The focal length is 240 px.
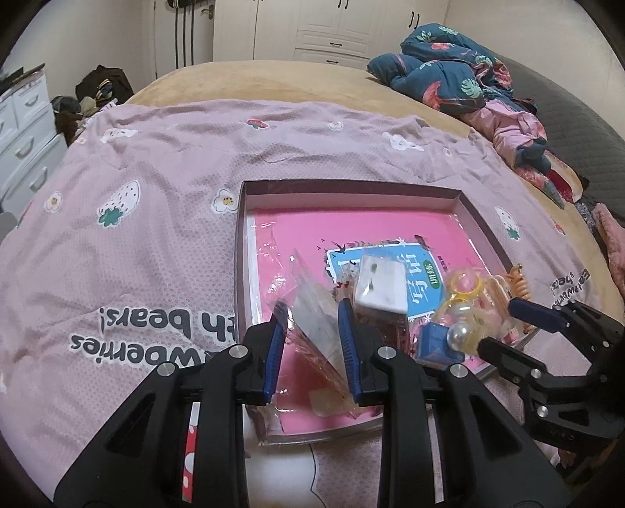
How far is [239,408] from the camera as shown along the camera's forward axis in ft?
0.194

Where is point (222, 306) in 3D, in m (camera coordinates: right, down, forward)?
(-0.072, 0.046, 0.179)

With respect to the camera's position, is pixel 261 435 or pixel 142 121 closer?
pixel 261 435

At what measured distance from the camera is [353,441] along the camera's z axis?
130 millimetres

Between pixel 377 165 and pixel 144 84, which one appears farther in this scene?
pixel 144 84

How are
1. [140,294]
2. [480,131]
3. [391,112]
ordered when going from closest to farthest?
[140,294] < [391,112] < [480,131]

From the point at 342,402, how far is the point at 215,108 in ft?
1.737

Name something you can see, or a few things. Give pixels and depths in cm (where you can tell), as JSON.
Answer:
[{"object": "shallow box tray", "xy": [352, 186], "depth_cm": 26.5}, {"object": "clear plastic bag", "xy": [315, 324]}, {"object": "purple strawberry-print blanket", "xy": [137, 242], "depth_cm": 19.3}, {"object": "pearl hair clip", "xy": [459, 336], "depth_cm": 15.9}]

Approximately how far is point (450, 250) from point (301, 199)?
193 mm

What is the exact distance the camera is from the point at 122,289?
164 mm

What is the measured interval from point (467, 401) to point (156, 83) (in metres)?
1.228

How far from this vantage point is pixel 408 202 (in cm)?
29.3

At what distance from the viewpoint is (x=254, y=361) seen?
0.255ft

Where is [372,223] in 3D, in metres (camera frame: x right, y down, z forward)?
(0.069, -0.030, 0.272)

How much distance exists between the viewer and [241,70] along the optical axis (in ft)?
2.685

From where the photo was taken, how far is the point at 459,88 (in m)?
0.726

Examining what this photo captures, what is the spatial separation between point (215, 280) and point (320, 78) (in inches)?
38.41

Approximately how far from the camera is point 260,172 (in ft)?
0.929
